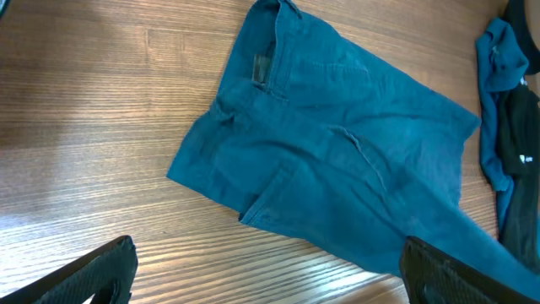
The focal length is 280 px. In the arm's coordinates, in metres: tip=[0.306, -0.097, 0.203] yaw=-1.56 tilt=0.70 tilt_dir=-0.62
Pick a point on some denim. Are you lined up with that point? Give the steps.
Denim: pixel (321, 148)
Spot straight below the gripper: (177, 200)
Gap right in the image ≈ 0.177 m
Gap up in the image ≈ 0.064 m
Image right, in the arm's axes = (cos(yaw), sin(yaw)) = (cos(-1.56), sin(-1.56)) = (0.011, -1.000)
Image up, in the arm's axes = (-sin(yaw), cos(yaw)) = (1.000, 0.011)
Move = gap right × image right + gap up × image up = 0.177 × (0.011, -1.000) + 0.064 × (1.000, 0.011) = (0.066, -0.176) m
New position = tip + move = (0.306, -0.097) + (0.066, -0.176) = (0.372, -0.273) m
Distance to move = √(0.066² + (-0.176)²) = 0.188 m
Lined up (within 0.02 m)? 0.188 ≥ 0.02, so no
